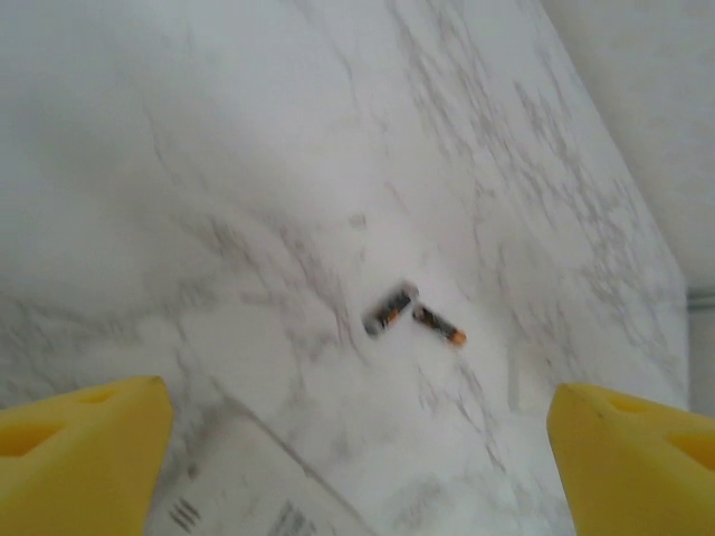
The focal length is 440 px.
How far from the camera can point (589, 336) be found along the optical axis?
17.18 inches

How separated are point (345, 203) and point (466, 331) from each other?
0.413 feet

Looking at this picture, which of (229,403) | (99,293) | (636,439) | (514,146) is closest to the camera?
(636,439)

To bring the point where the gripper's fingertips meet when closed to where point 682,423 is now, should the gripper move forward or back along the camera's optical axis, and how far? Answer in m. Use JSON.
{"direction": "back", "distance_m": 0.023}

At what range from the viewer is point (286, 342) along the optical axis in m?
0.203

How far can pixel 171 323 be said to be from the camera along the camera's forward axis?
6.70 inches

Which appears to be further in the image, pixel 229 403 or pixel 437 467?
pixel 437 467

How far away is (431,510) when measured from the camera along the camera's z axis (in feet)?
0.812

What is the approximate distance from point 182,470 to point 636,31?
0.628 meters

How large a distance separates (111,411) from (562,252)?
430 mm

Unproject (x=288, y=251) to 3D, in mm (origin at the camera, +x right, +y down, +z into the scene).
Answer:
(-33, -7, 213)

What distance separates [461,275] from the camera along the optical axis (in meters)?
0.306

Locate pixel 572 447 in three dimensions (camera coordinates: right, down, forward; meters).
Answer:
(0.043, 0.036, 0.086)

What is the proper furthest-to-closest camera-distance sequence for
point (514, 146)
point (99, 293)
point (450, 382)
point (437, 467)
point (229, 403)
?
point (514, 146)
point (450, 382)
point (437, 467)
point (229, 403)
point (99, 293)

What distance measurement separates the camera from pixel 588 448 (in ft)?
0.262

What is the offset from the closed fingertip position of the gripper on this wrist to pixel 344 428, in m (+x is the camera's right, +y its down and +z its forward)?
(-0.007, 0.051, 0.122)

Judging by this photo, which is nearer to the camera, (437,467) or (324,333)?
(324,333)

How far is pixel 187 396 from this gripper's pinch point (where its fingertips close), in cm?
10.2

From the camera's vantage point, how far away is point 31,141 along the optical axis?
149mm

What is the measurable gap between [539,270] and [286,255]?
10.30 inches

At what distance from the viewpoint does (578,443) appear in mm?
83

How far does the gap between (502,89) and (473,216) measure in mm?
149

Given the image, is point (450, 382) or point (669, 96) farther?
point (669, 96)

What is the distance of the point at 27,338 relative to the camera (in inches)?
5.49

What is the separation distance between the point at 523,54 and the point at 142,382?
1.582 feet

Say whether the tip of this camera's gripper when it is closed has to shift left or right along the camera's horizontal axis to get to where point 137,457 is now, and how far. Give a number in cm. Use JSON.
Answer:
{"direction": "left", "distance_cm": 4.3}

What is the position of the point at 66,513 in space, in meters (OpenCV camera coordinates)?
(-0.043, 0.037, 0.064)
